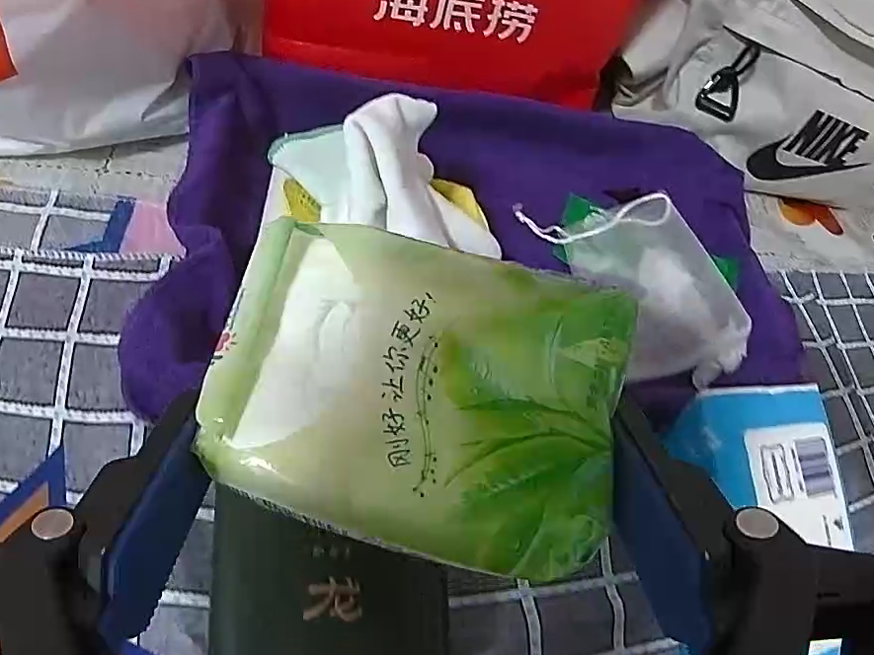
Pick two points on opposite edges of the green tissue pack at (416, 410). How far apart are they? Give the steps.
Physical size ≈ 5.4 cm
Edge pixels: (382, 544), (458, 251)
Size in the image = sqrt((458 - 382)^2 + (544 - 251)^2) = 303 px
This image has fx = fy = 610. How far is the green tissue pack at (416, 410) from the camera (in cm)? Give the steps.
Distance from the camera = focal length * physical size / size in the image = 610 * 5.4 / 303 = 10.9 cm
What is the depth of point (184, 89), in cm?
32.8
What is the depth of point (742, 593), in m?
0.061
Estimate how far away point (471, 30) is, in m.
0.350
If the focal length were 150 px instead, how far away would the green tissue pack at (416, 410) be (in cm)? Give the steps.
Distance from the camera = focal length * physical size / size in the image = 150 * 5.4 / 303 = 2.7 cm
